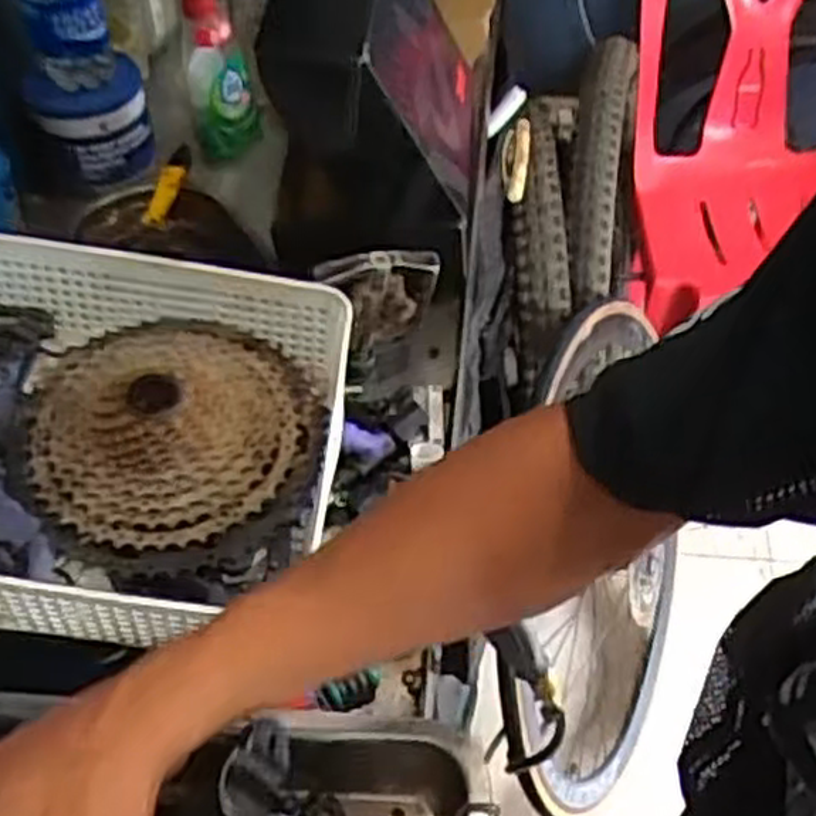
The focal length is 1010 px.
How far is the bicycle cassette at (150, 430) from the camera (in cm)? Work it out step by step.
Edge pixels: (13, 448), (323, 448)
Real span ~ 19.7 cm
Span in the image = 323 - 13 = 310 px
Depth = focal length * real span / span in the image = 1010 * 19.7 / 310 = 64.2 cm
